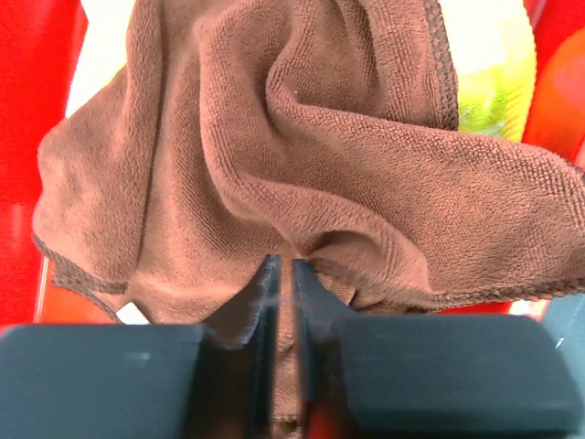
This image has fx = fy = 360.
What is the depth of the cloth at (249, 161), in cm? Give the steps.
Physical size ≈ 22.1 cm
Edge pixels: (38, 161), (564, 161)
Size in the image = 564 − 38 = 526 px
Distance = focal length × physical size / size in the image = 360 × 22.1 / 526 = 15.1 cm
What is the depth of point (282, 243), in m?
0.167
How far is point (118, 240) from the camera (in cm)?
16.7
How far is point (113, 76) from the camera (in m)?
0.182
